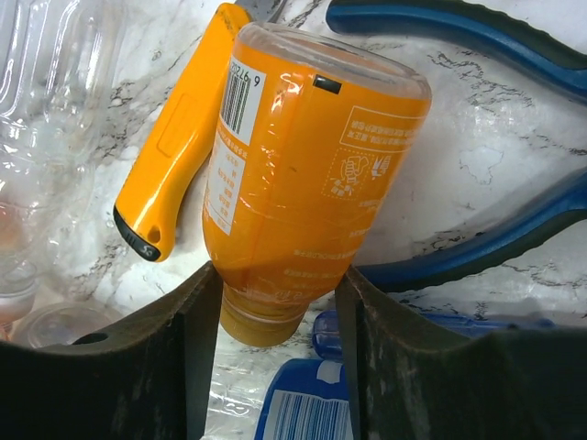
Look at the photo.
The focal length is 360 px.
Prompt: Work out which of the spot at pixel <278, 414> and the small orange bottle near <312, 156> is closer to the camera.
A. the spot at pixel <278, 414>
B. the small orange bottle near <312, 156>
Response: B.

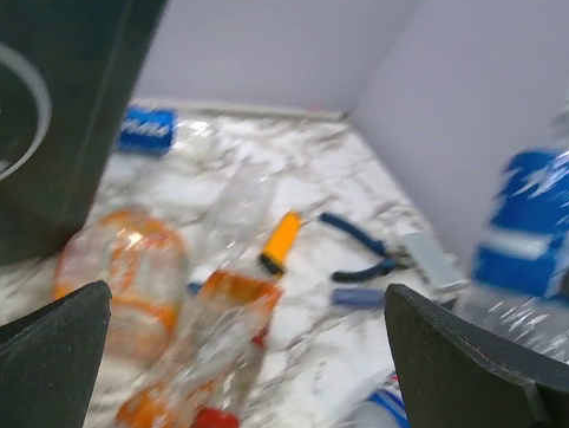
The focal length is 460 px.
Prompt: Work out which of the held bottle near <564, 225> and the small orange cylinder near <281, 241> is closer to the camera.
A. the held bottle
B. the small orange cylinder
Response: A.

